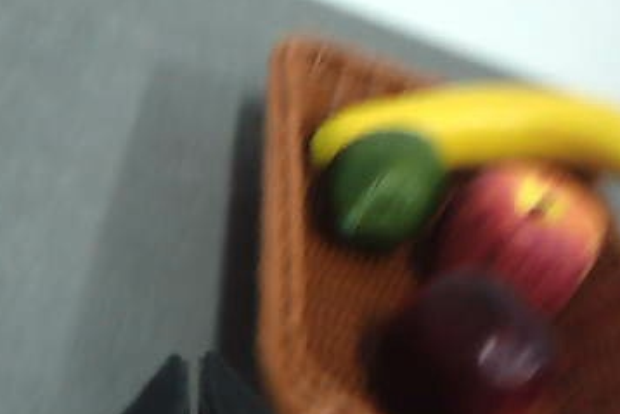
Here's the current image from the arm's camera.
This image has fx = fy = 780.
Prompt: how far is the banana at pixel [477, 125] away from the gripper tips
I need it in mm. Number only.
Response: 350

Prompt: fingertips—the red apple at pixel [525, 222] distance? I need it in mm. Number only.
Response: 270

Prompt: How far should I advance the hand so its fingertips are level with the green fruit at pixel [383, 182]? I need it in mm. Number only.
Response: 244

Prompt: Which way is the green fruit at pixel [383, 182] from the fingertips, left or right, and how far? I need it in mm. Number only. Use signs: + is right.
Response: 88

